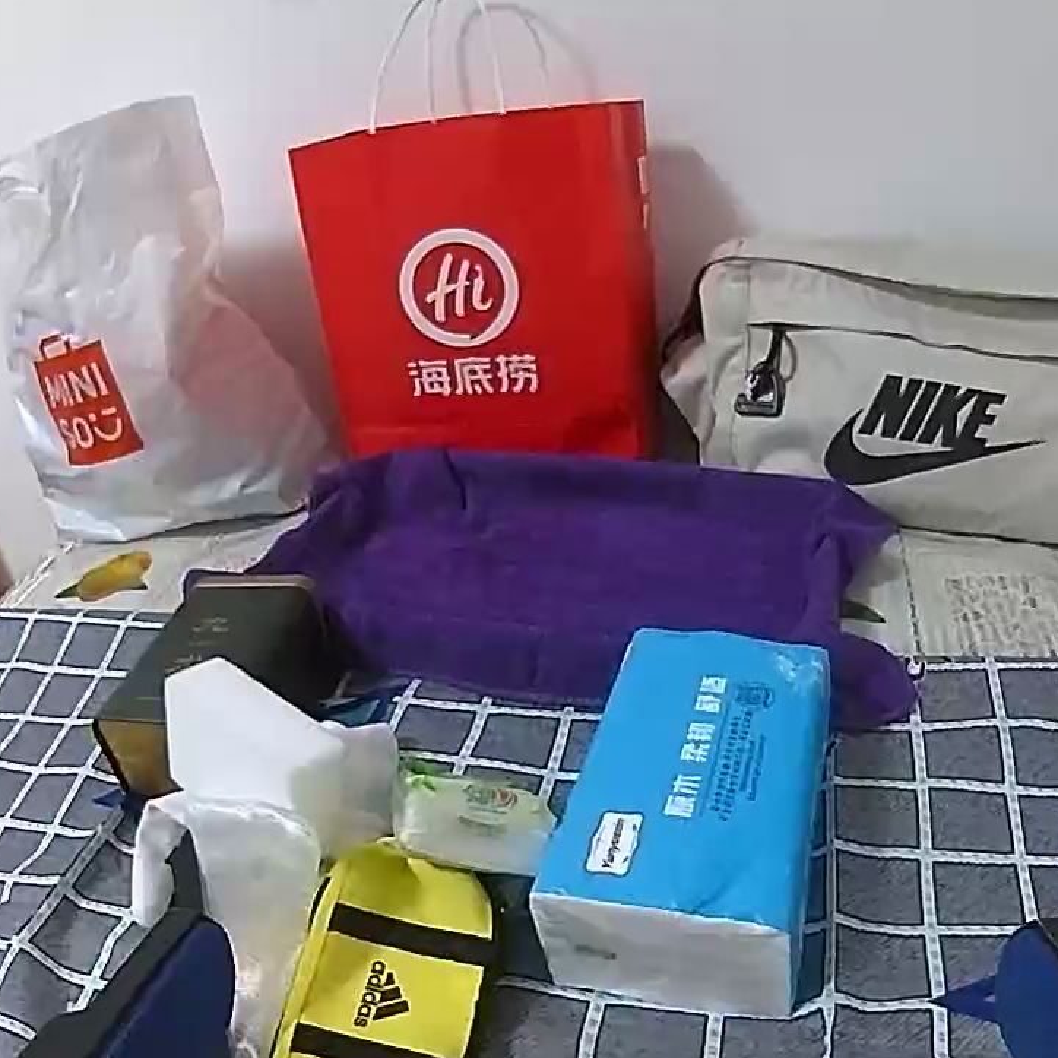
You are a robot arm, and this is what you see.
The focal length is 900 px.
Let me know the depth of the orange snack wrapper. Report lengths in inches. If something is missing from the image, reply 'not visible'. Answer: not visible
